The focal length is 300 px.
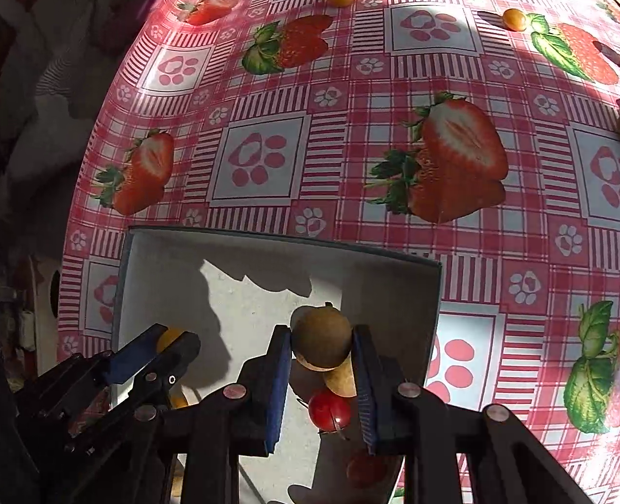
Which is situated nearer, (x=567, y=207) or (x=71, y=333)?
(x=567, y=207)

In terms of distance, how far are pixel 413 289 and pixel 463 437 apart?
0.317 ft

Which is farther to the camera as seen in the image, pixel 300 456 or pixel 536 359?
pixel 300 456

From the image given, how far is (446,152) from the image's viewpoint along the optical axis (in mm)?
158

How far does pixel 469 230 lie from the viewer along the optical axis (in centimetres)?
14.8

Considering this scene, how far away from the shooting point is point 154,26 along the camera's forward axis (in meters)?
0.236

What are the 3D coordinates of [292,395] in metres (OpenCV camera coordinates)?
(-0.011, 0.085, 0.163)

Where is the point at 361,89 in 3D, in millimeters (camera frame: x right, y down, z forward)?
(36, -115, 187)

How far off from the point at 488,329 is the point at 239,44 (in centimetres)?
32.5

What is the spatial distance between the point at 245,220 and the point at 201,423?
0.504 ft

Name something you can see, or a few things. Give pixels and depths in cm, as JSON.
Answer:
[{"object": "brown round fruit", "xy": [320, 336], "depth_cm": 11.2}]

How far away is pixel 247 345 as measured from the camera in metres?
0.180

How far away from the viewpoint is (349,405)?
0.142m

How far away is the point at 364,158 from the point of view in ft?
0.584

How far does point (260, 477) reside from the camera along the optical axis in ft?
0.525

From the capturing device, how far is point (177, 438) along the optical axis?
62 mm

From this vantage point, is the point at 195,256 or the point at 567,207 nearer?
the point at 567,207

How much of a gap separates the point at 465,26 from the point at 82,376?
0.366 m
